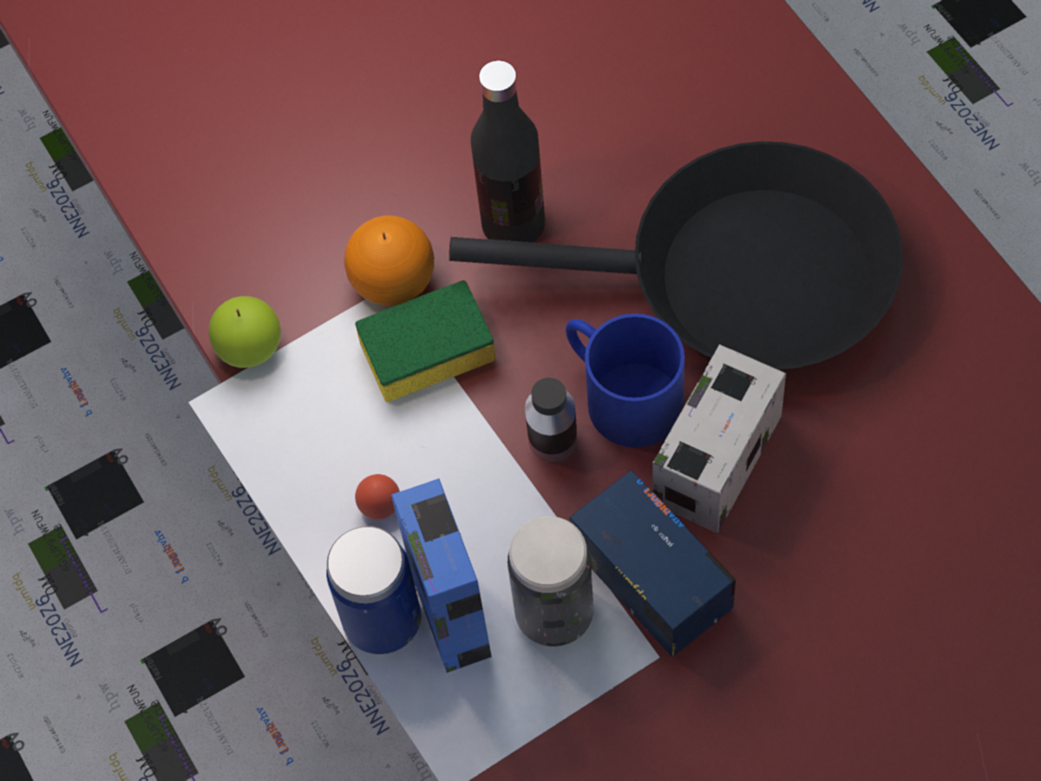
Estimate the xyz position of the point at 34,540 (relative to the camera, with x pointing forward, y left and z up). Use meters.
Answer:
(2.835, 0.627, -0.193)

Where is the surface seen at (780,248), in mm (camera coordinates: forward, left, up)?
(2025, -239, 131)

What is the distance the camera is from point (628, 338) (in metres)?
1.936

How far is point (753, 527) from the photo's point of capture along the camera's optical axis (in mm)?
1901

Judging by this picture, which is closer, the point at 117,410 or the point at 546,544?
the point at 546,544

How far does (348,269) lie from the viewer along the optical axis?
6.510ft

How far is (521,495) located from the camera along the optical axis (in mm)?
1926

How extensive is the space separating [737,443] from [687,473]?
0.051 metres

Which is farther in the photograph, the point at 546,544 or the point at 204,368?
the point at 204,368

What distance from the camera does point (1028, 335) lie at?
1.973 meters

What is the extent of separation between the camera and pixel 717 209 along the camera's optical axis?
2048 millimetres

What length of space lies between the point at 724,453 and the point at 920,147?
1316 millimetres

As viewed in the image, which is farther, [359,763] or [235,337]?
[359,763]

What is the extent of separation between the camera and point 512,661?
1.855 metres

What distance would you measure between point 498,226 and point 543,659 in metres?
0.411

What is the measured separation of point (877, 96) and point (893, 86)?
30 mm

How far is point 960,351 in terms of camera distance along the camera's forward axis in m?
1.969
